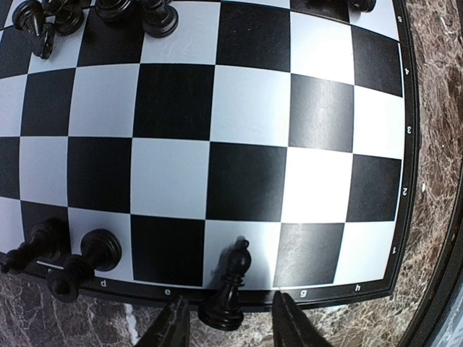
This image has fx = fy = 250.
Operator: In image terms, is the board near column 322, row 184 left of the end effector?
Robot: no
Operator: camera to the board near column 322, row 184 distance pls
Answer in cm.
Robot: 10.1cm
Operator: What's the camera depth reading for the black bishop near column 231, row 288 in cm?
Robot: 9.3cm
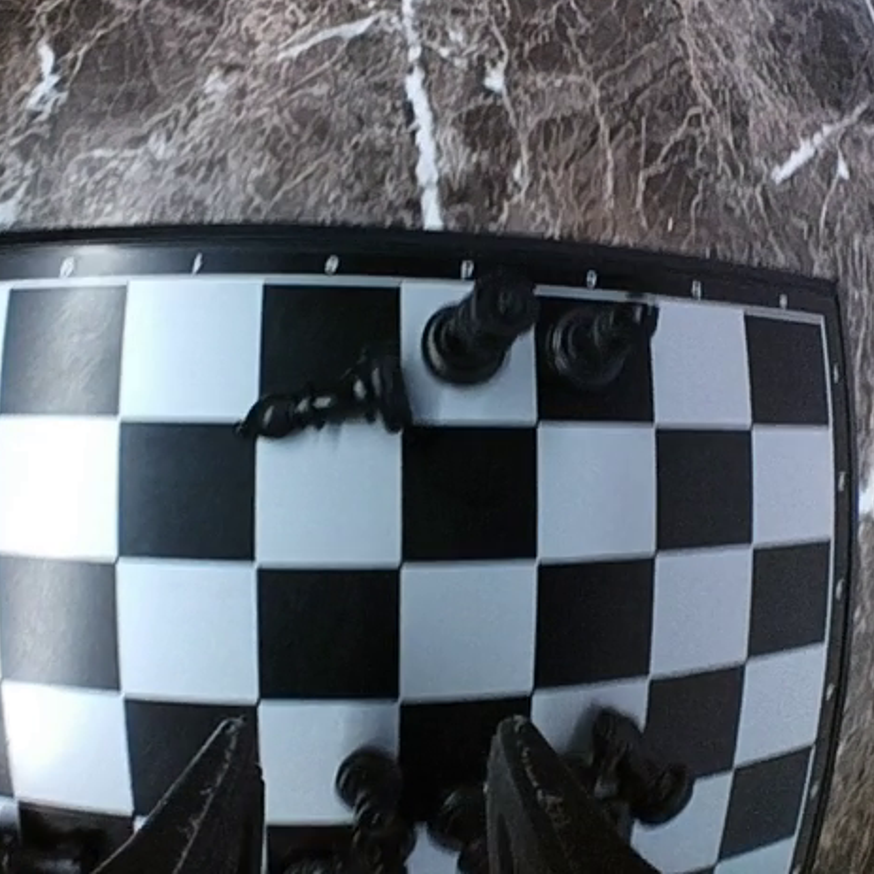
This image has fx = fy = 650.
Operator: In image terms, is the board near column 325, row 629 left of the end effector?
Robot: yes
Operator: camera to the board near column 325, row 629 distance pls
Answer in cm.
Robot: 13.7cm
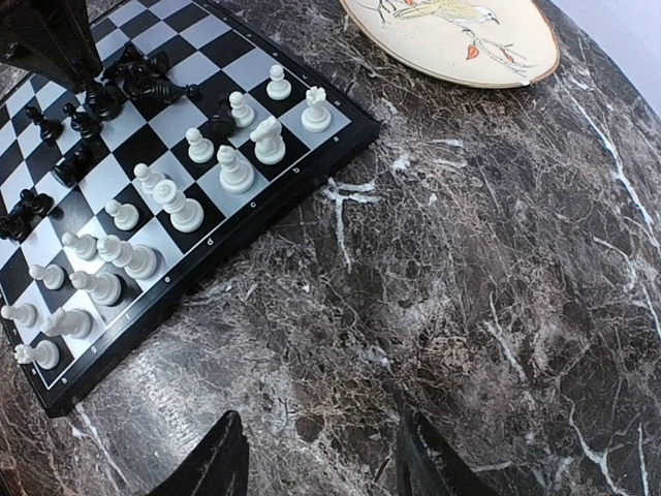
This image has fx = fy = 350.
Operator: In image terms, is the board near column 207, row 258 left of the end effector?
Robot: yes
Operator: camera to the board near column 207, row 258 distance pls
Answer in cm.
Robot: 18.6cm
